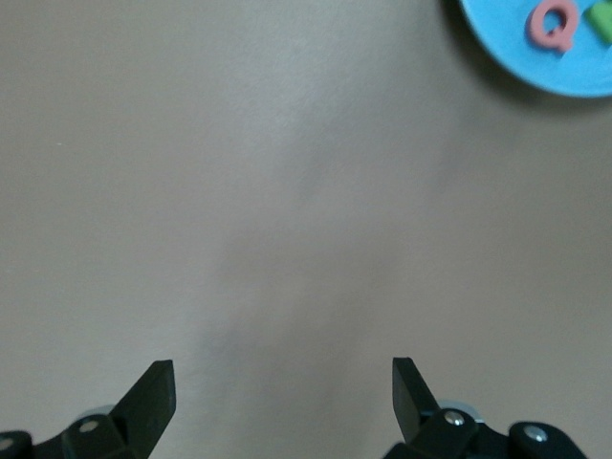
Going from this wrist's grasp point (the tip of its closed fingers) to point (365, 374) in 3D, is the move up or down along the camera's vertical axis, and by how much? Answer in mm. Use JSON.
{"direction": "down", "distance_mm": 56}

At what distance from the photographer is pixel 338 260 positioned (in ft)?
0.94

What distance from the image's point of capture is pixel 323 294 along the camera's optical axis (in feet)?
0.95

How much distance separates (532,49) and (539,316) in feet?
0.67

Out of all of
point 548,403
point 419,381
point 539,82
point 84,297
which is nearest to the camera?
point 419,381

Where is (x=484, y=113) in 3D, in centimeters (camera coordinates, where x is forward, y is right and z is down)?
(27.6, 13.2, -8.8)

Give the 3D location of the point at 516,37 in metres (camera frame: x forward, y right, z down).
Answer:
(0.265, 0.151, -0.140)

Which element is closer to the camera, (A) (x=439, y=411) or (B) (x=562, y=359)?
(A) (x=439, y=411)

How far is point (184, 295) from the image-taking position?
0.29 m

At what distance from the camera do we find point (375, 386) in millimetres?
300

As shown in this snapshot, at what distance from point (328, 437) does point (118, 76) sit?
325 millimetres

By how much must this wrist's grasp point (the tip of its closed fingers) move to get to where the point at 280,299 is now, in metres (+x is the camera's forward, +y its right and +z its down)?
(0.125, -0.011, -0.006)

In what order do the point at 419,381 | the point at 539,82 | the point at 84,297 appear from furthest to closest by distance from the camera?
the point at 84,297, the point at 539,82, the point at 419,381

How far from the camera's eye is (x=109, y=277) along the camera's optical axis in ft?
0.93

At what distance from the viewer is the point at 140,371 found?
0.29m

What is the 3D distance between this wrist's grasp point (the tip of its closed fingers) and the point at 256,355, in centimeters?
13.9

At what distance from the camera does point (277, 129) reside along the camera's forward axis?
27.4cm

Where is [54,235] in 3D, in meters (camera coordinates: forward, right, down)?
(0.278, -0.193, 0.004)

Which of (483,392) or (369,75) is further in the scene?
(483,392)

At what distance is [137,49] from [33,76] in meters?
0.08

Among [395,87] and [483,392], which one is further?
[483,392]

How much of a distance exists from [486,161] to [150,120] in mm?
253

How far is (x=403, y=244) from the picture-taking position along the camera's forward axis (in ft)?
0.94

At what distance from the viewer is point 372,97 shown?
0.27 m

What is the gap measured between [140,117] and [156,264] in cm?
11.0

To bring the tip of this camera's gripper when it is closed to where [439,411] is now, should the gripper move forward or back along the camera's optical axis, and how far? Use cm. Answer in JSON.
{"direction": "back", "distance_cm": 5.5}

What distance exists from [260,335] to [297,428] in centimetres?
8.6
